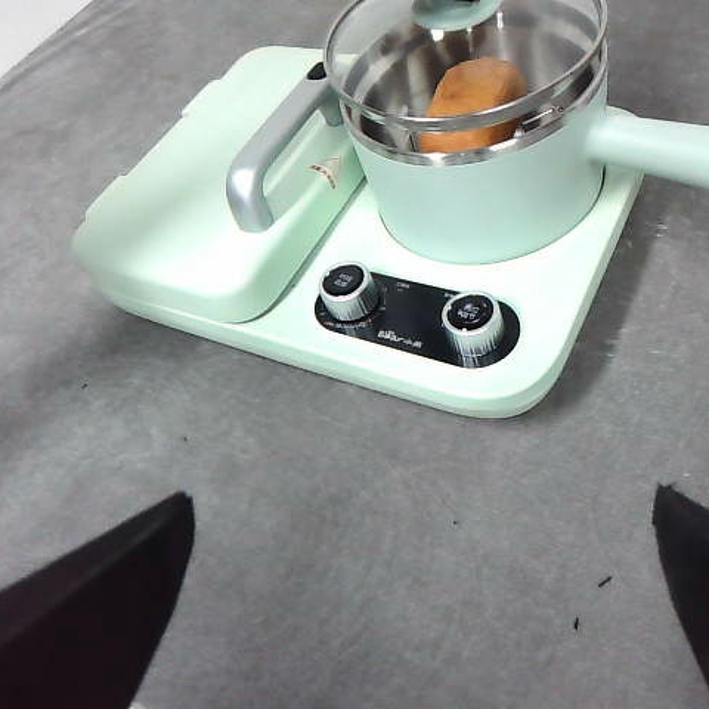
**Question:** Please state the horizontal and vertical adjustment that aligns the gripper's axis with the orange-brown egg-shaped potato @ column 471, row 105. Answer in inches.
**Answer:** It's 1.1 inches right and 2.6 inches up.

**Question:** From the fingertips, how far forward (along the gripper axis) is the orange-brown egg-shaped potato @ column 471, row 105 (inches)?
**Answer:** Roughly 11.6 inches ahead of the tips.

